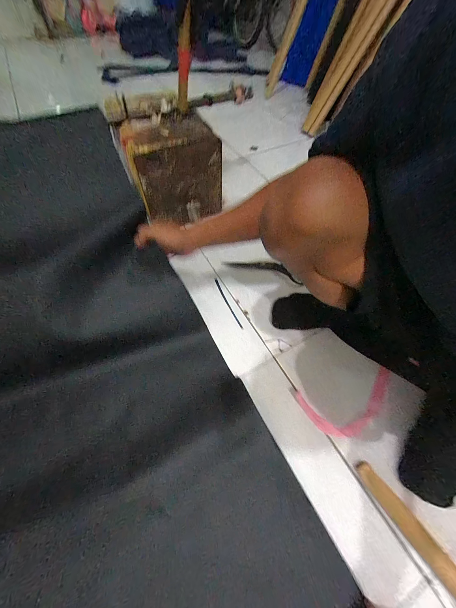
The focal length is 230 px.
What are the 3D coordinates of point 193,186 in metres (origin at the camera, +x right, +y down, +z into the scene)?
(-0.101, -0.348, 0.691)

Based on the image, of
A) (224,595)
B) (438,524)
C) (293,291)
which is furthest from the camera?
(293,291)

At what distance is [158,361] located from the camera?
1.717 ft

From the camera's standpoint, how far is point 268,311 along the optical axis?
1.968 feet

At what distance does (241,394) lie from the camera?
50.2 centimetres

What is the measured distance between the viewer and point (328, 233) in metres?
0.244

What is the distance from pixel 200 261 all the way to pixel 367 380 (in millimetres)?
502

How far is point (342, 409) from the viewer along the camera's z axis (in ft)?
1.580

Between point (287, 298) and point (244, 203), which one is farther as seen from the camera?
point (287, 298)

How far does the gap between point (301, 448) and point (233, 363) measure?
0.685 feet

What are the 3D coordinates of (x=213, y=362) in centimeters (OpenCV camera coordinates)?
(-3.4, 13.3, 53.1)

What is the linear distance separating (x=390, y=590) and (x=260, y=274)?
24.35 inches

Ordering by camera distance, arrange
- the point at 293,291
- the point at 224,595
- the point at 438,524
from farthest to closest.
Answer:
the point at 293,291, the point at 438,524, the point at 224,595

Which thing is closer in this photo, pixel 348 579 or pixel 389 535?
pixel 348 579

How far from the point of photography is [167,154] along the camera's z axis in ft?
1.915

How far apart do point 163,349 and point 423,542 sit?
56.8 centimetres

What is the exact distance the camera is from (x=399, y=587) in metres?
0.351

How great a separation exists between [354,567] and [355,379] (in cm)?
30.2

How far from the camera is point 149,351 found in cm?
52.2

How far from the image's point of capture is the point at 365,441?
0.448 metres

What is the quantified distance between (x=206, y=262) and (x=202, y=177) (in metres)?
0.254

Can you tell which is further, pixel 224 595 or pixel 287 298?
pixel 287 298

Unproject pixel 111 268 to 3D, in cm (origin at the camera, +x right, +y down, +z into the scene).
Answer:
(-23.5, -7.2, 47.0)
